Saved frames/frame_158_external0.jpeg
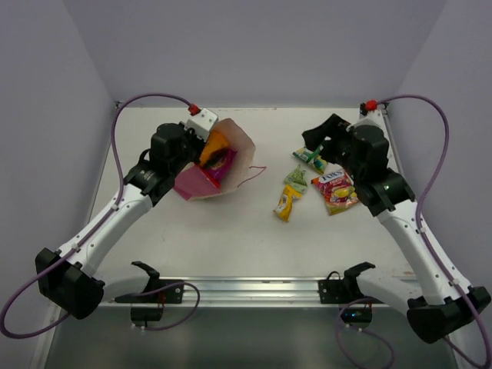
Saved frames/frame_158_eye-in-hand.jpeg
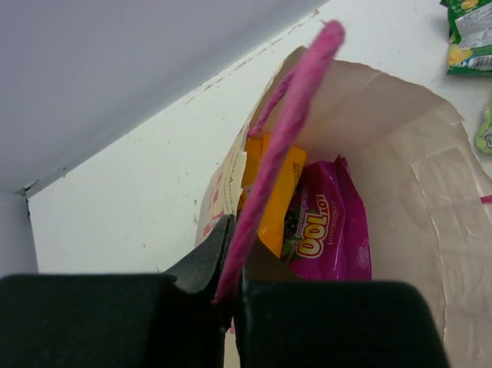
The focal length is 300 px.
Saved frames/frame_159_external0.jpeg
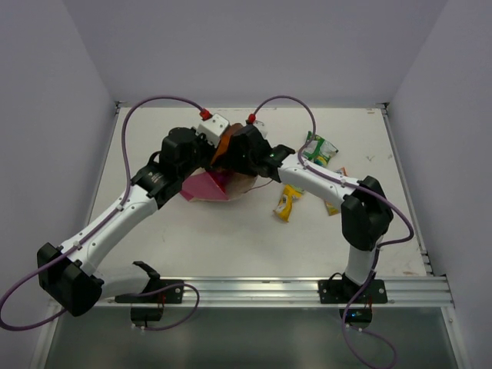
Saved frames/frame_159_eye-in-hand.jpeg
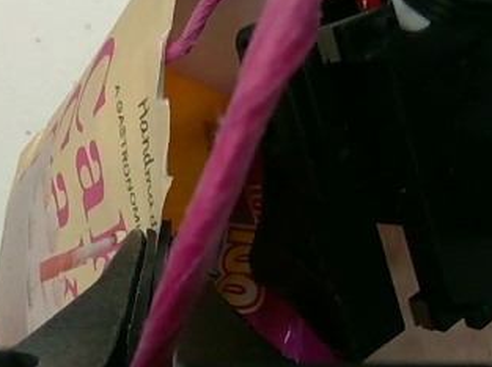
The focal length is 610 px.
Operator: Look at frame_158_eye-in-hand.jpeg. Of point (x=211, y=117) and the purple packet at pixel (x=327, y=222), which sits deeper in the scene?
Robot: Point (x=211, y=117), I'd say.
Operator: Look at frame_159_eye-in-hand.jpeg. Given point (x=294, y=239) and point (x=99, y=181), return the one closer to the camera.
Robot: point (x=99, y=181)
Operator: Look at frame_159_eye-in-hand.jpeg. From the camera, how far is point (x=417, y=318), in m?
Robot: Looks like 0.175 m.
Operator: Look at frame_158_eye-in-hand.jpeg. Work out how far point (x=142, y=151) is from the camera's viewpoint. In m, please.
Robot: Around 0.543 m.
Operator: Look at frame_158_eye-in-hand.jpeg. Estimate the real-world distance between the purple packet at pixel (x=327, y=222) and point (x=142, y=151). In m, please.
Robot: Straight line: 0.389 m.
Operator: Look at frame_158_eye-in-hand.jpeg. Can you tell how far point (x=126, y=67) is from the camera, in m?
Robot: The depth is 0.509 m.
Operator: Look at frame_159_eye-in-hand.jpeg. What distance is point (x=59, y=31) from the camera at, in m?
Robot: Point (x=59, y=31) sits about 0.488 m away.
